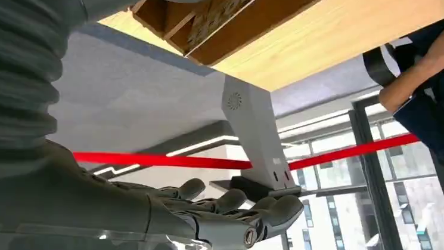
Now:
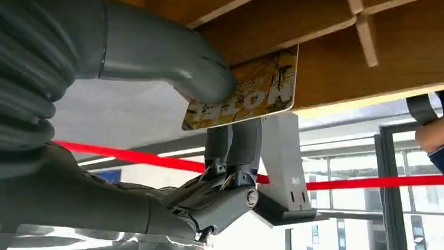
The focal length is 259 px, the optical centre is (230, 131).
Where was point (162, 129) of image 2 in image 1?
[142, 136]
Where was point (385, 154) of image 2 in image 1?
[361, 128]
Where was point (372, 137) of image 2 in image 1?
[347, 113]
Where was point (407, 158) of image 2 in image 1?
[382, 129]
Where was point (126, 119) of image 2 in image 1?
[102, 131]
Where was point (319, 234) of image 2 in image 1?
[312, 218]
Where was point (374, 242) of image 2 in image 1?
[364, 216]
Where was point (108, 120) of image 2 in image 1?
[83, 135]
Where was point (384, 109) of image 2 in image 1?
[352, 84]
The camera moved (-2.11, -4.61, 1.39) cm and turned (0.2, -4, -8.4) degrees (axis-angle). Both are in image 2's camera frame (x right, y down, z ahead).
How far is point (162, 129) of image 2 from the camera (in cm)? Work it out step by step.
In image 1: (142, 136)
Lens distortion: small
With the camera's turn undone = (142, 136) rotated by (-0.2, 4, 8.4) degrees = (162, 125)
Shift in y = 125 - 129 = -4 px, too small to triangulate
Estimated depth ~ 354.2 cm
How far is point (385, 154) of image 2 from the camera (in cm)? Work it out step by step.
In image 1: (361, 128)
Lens distortion: small
With the camera's turn undone = (361, 128) rotated by (-0.2, 4, 8.4) degrees = (383, 150)
Shift in y = 150 - 154 = -4 px, too small to triangulate
Estimated depth ~ 305.0 cm
